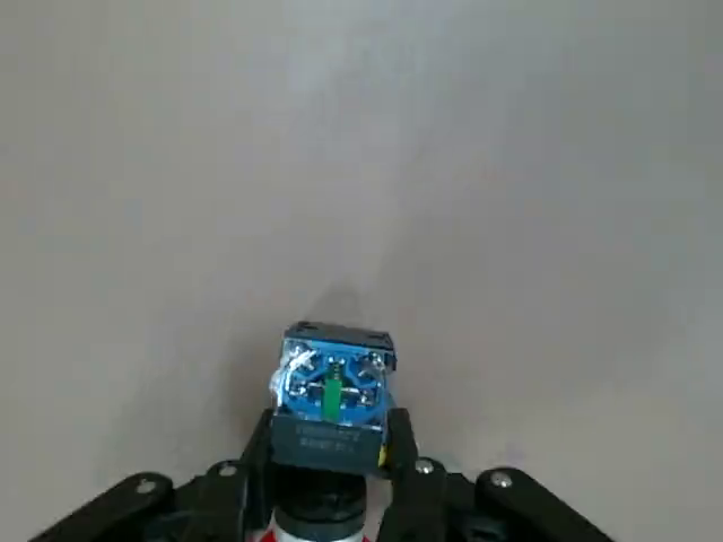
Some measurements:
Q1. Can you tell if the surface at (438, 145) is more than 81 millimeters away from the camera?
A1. yep

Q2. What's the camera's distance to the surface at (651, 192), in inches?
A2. 7.1 inches

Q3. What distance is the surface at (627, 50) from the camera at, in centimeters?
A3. 17.8 centimeters

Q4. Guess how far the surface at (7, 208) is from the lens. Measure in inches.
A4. 6.2 inches

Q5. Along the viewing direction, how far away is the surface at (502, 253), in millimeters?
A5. 175 millimeters

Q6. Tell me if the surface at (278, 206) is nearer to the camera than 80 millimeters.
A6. nope

